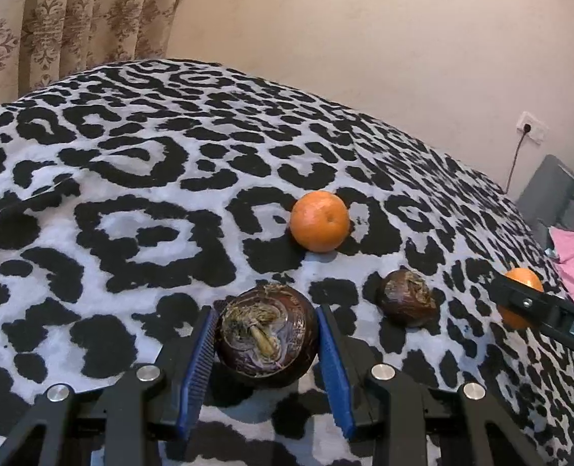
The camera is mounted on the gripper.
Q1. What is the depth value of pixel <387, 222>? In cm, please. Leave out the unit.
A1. 26.0

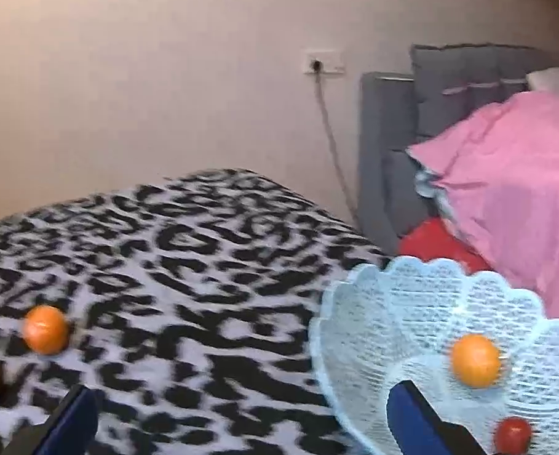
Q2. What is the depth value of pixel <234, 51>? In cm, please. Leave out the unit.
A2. 118.7

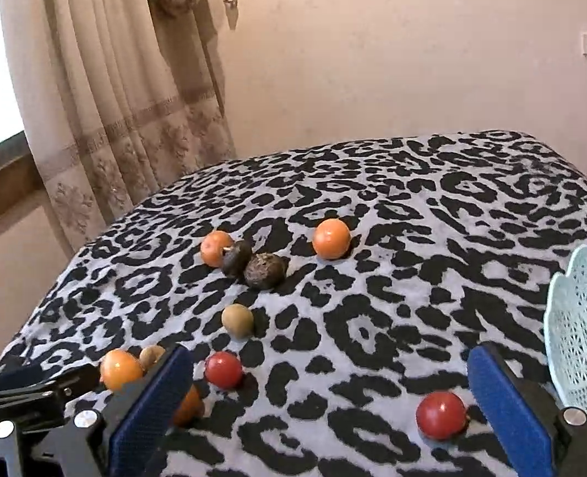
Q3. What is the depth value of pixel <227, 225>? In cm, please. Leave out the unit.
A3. 44.2

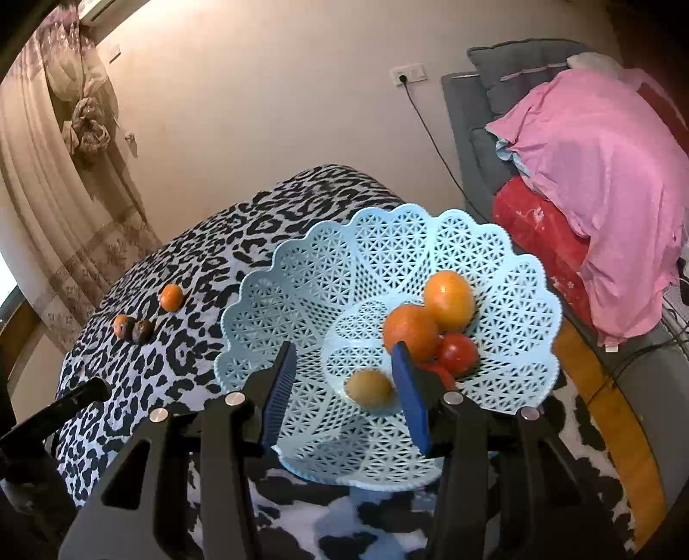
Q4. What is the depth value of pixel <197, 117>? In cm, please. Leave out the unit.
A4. 93.6

